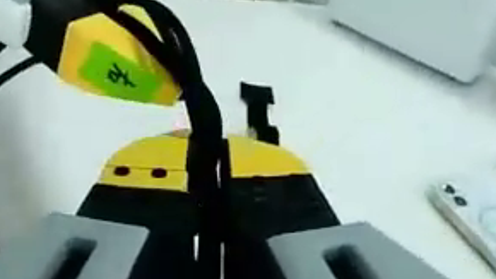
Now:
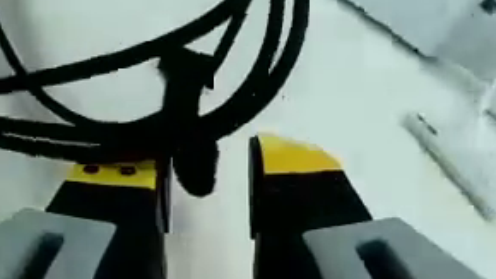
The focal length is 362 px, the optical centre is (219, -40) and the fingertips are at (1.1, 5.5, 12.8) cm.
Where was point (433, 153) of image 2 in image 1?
[460, 230]
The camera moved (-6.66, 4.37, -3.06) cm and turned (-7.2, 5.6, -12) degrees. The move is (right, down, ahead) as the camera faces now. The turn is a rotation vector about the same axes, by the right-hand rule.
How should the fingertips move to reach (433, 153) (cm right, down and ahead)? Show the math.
In image 1: (460, 230)
Lens distortion: noticeable, but triangulation still works here
Without the rotation = (460, 230) rotated by (7.2, -5.6, 12) degrees = (347, 189)
Disparity in x = 347 − 433 = -86 px
Pixels from centre = 347 − 219 = 128 px
Depth = (focal length × move right − pixels from centre × move ahead) ÷ disparity = (362 × (-6.66) − 128 × (-3.06)) ÷ (-86) = (-2410.92 − (-391.68)) ÷ (-86) = -2019.24 ÷ (-86) = 23.5 cm
Right of the camera ≈ 18.1 cm
Down from the camera ≈ 16.4 cm
From the fingertips = (right, down, depth) − fingertips = (18.1, 16.4, 23.5) − (1.1, 5.5, 12.8) = (17.0, 10.9, 10.7) cm
Between the fingers? no
